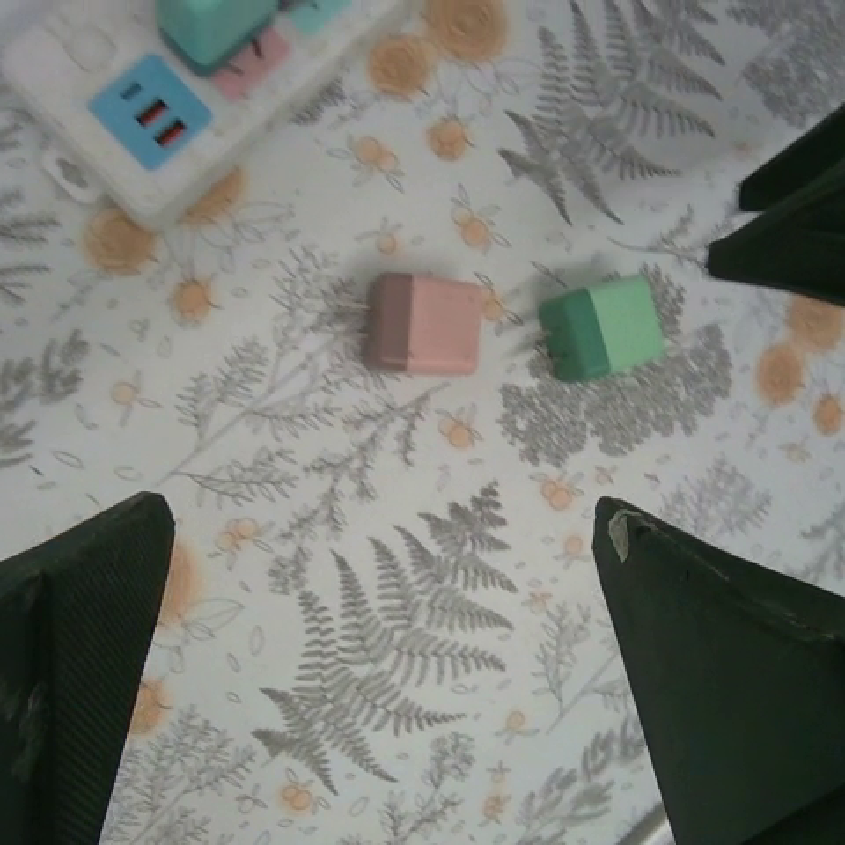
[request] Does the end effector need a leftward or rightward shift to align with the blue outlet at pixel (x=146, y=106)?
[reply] Left.
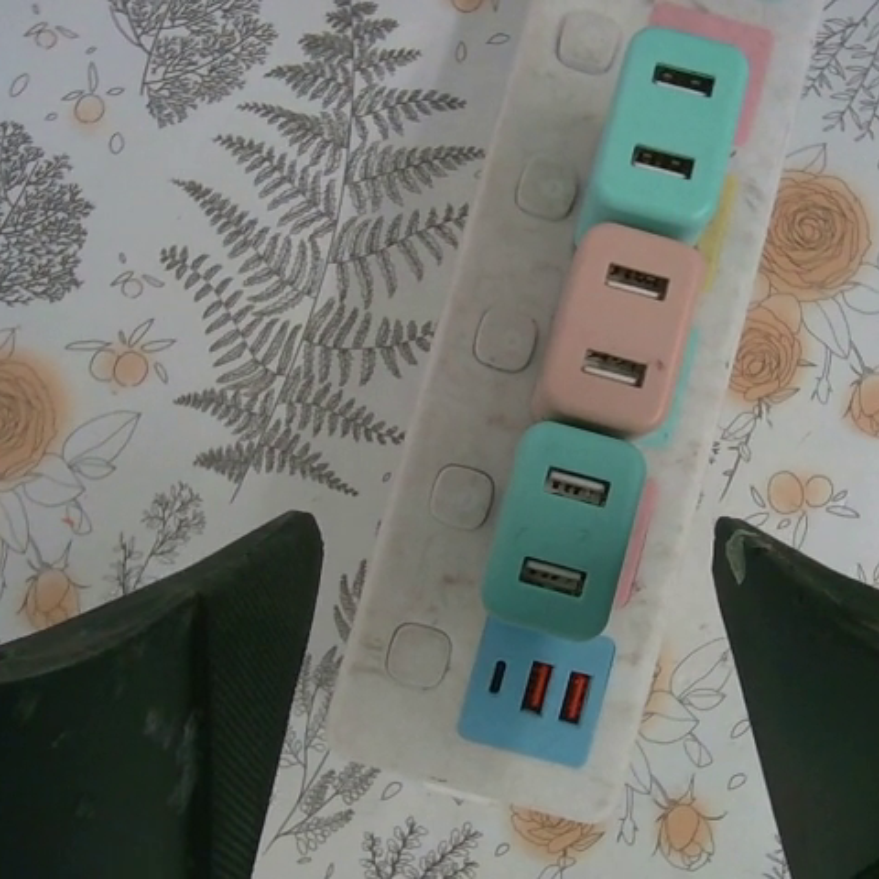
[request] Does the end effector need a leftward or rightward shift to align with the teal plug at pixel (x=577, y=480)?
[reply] Right.
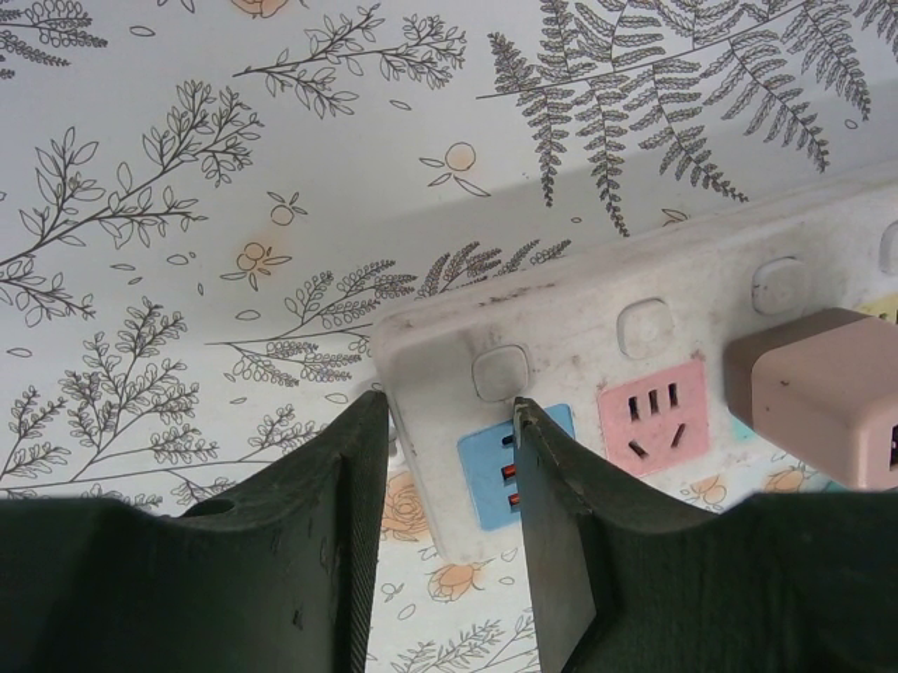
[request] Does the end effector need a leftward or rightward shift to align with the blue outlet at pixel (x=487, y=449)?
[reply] Right.
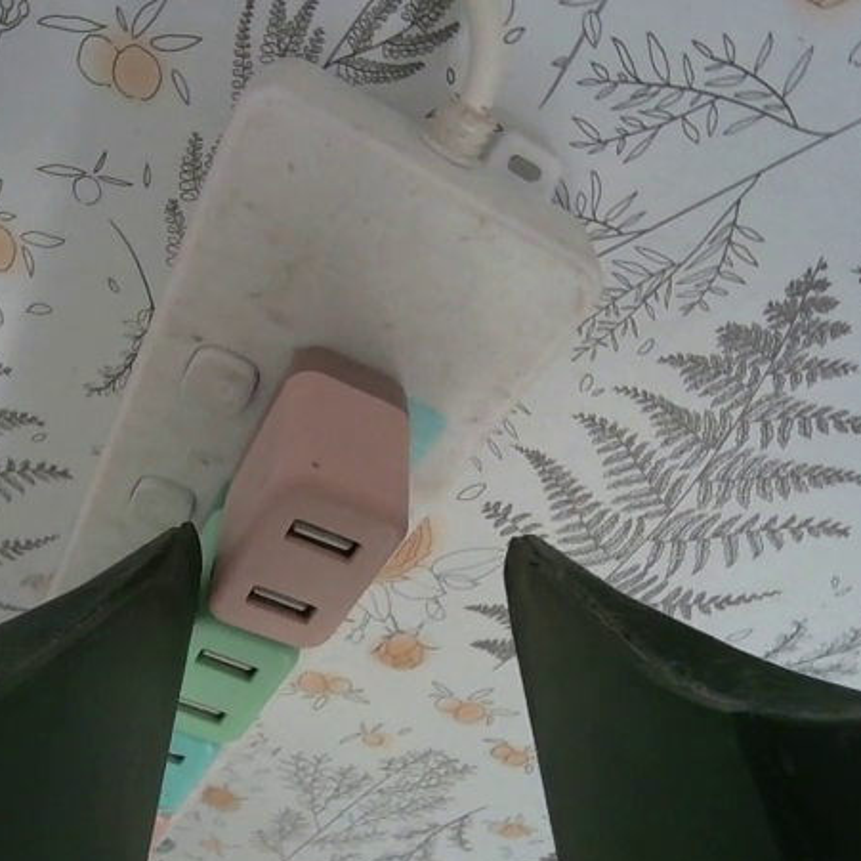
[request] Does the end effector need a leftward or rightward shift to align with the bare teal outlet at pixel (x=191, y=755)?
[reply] Left.
